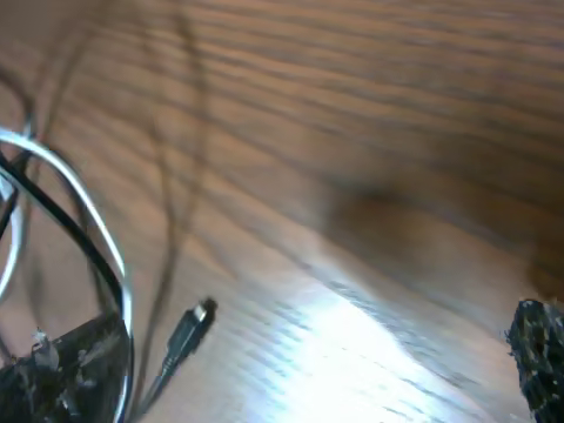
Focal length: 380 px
- Find the distance between the black plug at pixel (187, 327) and the camera.
- about 6.9 in
- Find the distance between the spot at pixel (106, 165) and the camera.
- about 8.1 in
- Find the distance between the spot at pixel (34, 78) and the camera.
- about 9.5 in
- Find the distance between the spot at pixel (4, 84) and the camera.
- about 10.1 in
- Find the distance between the spot at pixel (225, 94) and the camera.
- about 6.5 in
